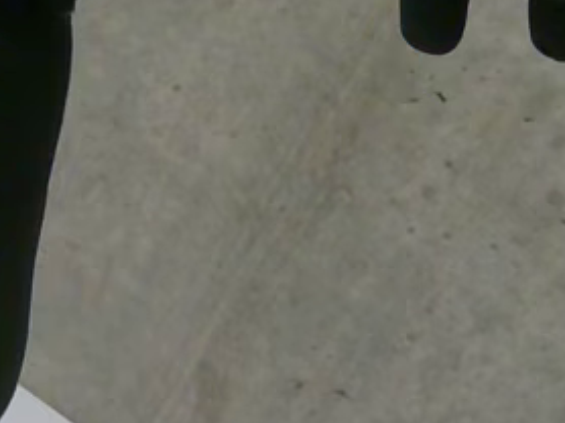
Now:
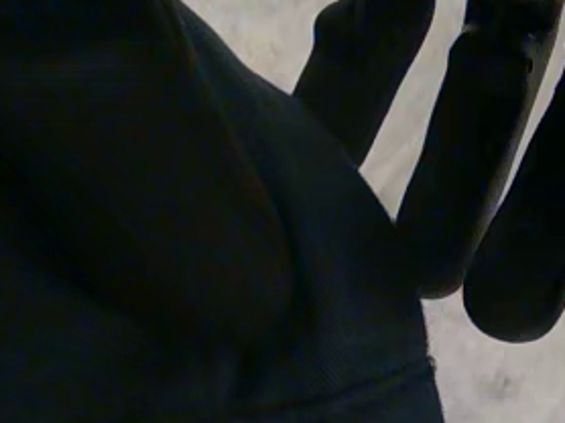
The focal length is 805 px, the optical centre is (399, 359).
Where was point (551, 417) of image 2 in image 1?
out of view
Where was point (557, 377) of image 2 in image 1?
out of view
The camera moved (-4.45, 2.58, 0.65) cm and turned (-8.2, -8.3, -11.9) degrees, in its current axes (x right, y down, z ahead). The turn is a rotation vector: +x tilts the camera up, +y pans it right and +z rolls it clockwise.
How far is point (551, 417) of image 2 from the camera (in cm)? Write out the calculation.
In image 1: out of view, so can't triangulate
Depth ≈ 69.9 cm
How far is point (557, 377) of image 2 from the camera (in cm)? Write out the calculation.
In image 1: out of view, so can't triangulate
Depth ≈ 69.3 cm
